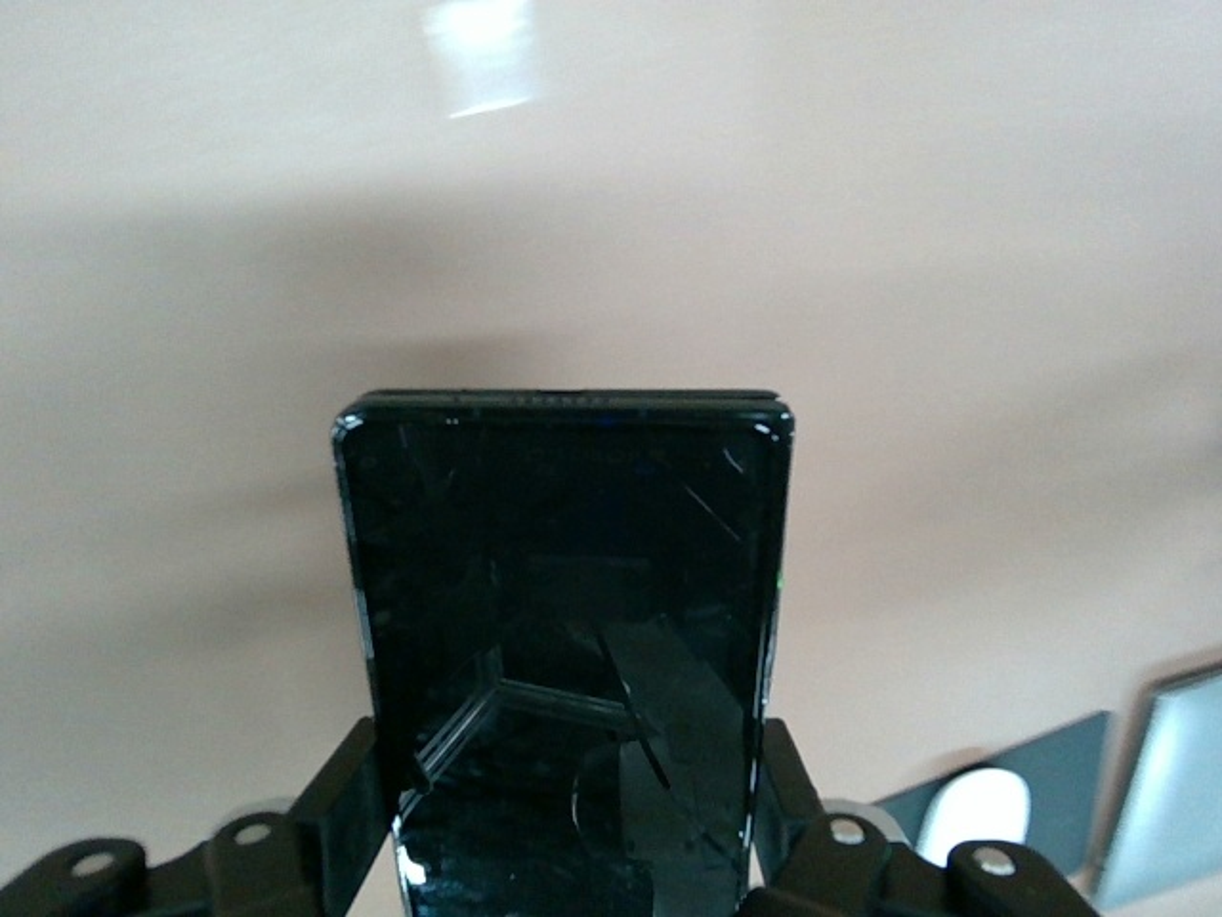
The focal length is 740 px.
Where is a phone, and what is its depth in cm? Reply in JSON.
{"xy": [566, 553], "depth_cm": 12.0}
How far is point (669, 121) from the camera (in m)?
0.246
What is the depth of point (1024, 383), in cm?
33.8
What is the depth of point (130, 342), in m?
0.229
